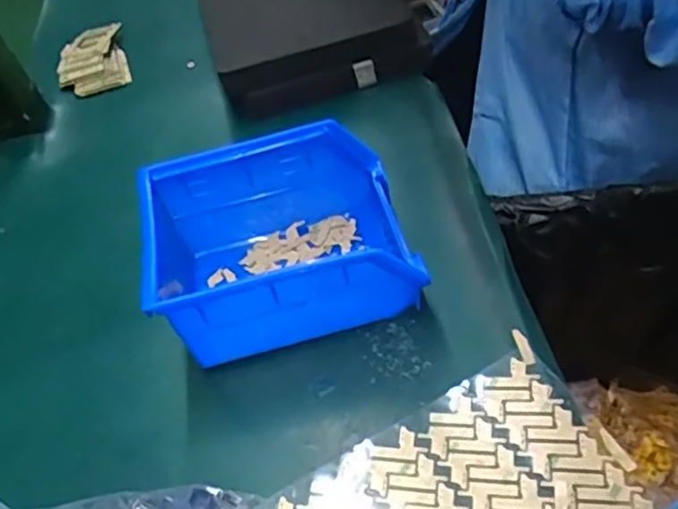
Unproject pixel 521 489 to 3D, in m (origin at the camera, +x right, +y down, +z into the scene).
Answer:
(0.083, 0.106, 0.303)

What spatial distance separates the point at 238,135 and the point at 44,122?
0.532ft

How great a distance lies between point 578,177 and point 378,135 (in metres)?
0.281

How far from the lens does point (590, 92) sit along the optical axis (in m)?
0.626

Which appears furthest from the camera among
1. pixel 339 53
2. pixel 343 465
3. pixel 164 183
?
pixel 339 53

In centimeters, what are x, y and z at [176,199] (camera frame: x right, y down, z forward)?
(-9.4, -3.2, 38.7)

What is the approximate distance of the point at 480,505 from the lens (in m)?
0.302

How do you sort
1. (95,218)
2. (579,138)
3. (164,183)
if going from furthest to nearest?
1. (579,138)
2. (95,218)
3. (164,183)

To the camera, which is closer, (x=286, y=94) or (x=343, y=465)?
(x=343, y=465)

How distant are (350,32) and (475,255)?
0.682 ft

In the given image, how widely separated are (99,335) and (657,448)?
0.632m

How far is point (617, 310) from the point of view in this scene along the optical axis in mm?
660

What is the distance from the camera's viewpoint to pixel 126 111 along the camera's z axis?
542 millimetres

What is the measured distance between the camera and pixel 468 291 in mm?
382

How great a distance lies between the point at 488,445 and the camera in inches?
12.55

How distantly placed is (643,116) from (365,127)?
28.2 cm

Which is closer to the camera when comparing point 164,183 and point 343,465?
point 343,465

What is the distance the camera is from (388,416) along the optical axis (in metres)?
0.338

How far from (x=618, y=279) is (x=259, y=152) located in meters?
0.412

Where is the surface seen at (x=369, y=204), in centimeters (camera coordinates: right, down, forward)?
(1.9, -3.1, 41.6)

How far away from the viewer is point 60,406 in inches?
14.25

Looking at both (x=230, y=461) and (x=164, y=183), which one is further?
(x=164, y=183)

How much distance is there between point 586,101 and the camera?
0.634m
